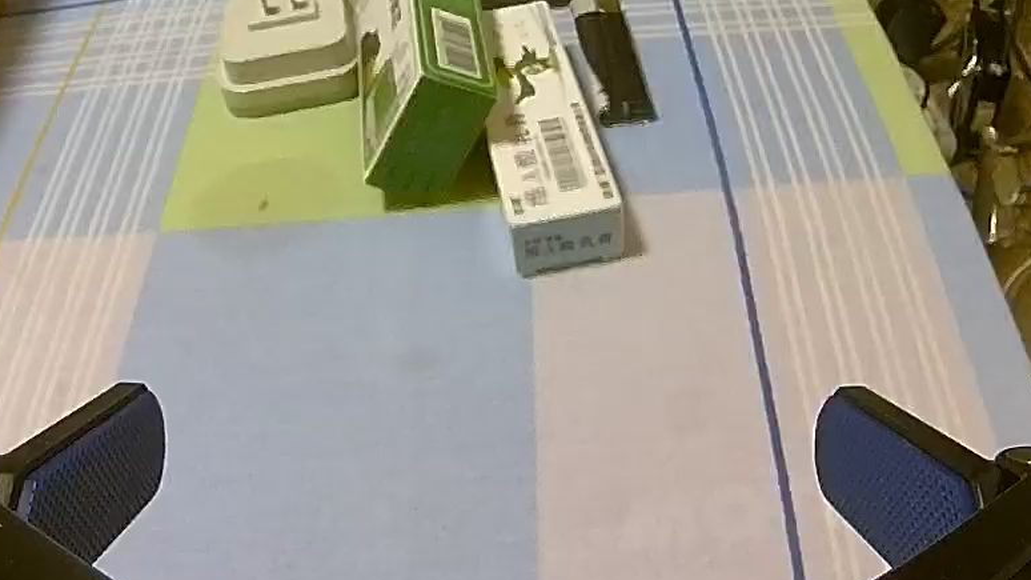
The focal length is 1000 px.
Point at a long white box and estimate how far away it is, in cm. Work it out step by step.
Position in the image: (561, 167)
Endpoints: (491, 154), (595, 127)
Apparent size = √((595 − 491)² + (154 − 127)²) = 107 px
Actual size ≈ 4.0 cm
Distance = focal length × actual size ÷ apparent size = 1000 × 4.0 ÷ 107 = 37.4 cm
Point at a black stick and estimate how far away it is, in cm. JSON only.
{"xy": [617, 67], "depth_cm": 42.3}
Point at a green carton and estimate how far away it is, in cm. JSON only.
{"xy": [428, 74], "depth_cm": 34.3}
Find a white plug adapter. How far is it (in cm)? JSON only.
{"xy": [291, 47], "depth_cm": 42.2}
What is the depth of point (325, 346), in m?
0.339
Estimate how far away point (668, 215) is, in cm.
36.8
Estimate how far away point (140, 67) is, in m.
0.468
